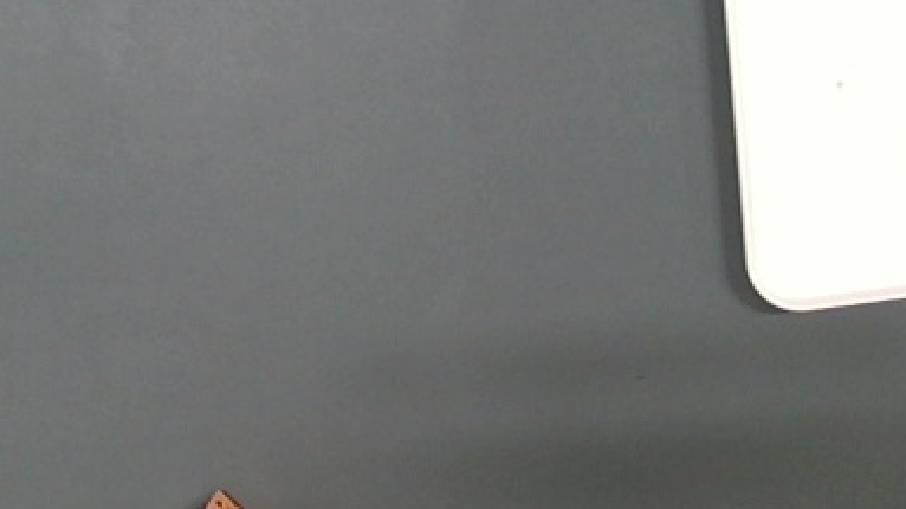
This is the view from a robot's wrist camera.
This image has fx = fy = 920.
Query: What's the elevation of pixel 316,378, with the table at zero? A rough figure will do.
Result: 0 cm
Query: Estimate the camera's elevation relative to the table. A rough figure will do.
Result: 59 cm
